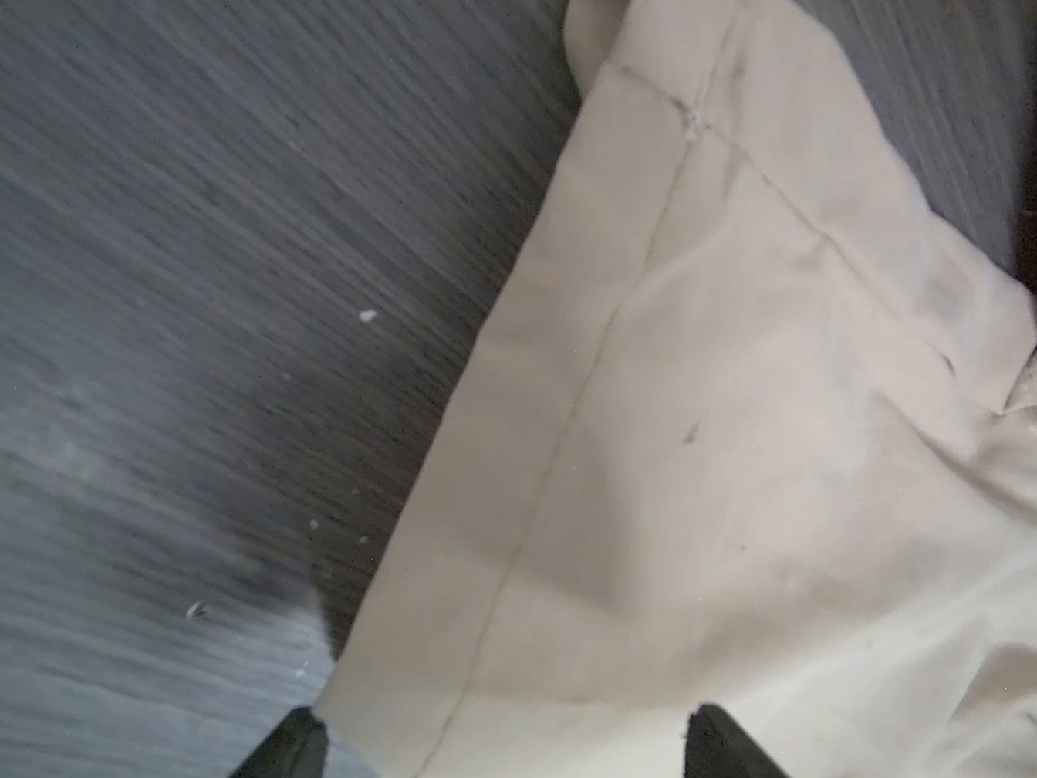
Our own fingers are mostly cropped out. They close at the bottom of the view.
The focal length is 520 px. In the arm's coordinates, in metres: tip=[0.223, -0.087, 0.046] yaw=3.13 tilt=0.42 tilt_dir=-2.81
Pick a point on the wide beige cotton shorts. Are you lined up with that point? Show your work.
Wide beige cotton shorts: pixel (742, 480)
Going straight down, the gripper lands at: (433, 621)
Gap right in the image ~ 0.079 m
Gap up in the image ~ 0.028 m
Image right, in the arm's axes = (cos(yaw), sin(yaw)) = (cos(3.13), sin(3.13)) = (-1.000, 0.012)
Image up, in the arm's axes = (-sin(yaw), cos(yaw)) = (-0.012, -1.000)
Move = gap right * image right + gap up * image up = 0.079 * (-1.000, 0.012) + 0.028 * (-0.012, -1.000) = (-0.079, -0.027) m
New position = tip + move = (0.223, -0.087) + (-0.079, -0.027) = (0.144, -0.114) m
Length of the move = sqrt((-0.079)**2 + (-0.027)**2) = 0.083 m
Lined up (within 0.02 m)? 0.083 >= 0.02, so no
